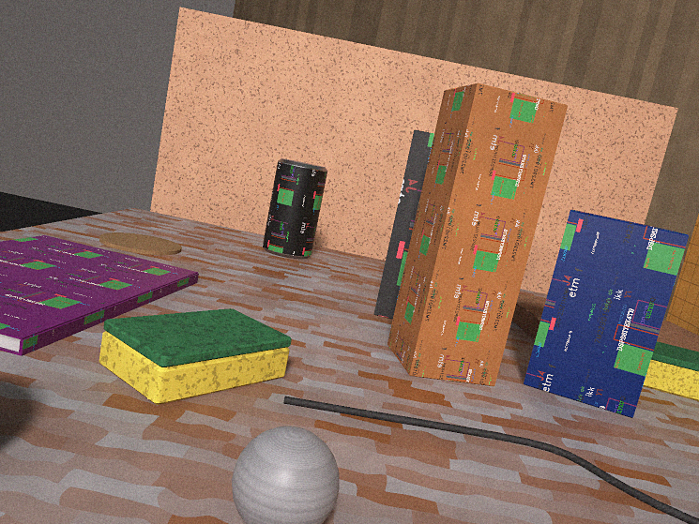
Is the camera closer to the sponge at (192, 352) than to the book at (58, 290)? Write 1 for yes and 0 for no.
1
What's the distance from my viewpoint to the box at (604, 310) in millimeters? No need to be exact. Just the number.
429
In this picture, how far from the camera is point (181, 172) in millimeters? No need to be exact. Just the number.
1006
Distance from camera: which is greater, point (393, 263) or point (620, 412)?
point (393, 263)
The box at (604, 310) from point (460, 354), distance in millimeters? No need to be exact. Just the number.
109
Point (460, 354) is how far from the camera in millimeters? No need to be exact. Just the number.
425
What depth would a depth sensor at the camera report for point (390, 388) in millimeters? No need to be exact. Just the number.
391
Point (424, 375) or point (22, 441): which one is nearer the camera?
point (22, 441)
